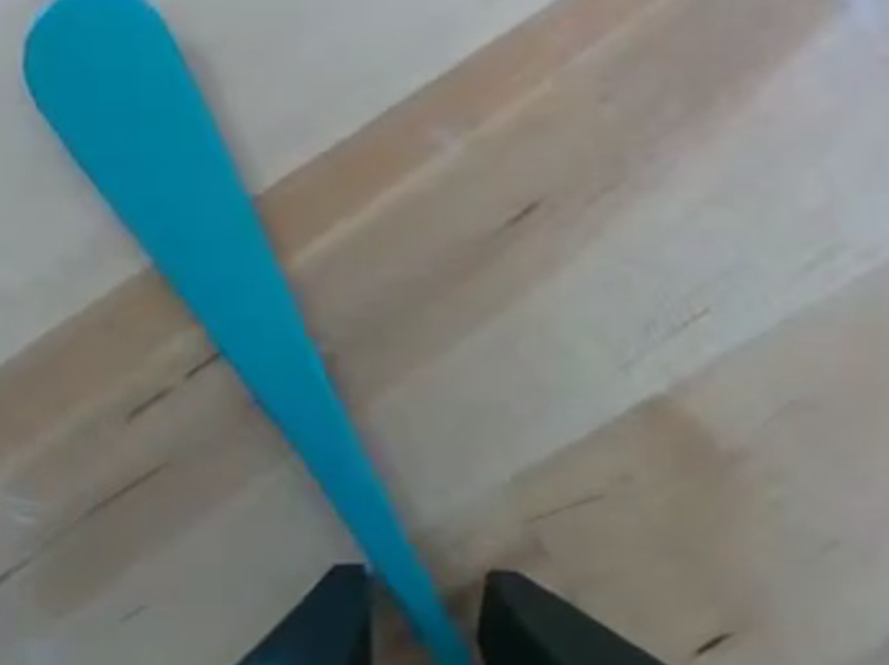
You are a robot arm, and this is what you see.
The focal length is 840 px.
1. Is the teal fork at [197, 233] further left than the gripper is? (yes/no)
Yes.
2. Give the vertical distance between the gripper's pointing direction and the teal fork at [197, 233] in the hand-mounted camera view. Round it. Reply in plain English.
In the end effector frame, the vertical misalignment between the approach axis and the teal fork at [197, 233] is 5cm up.
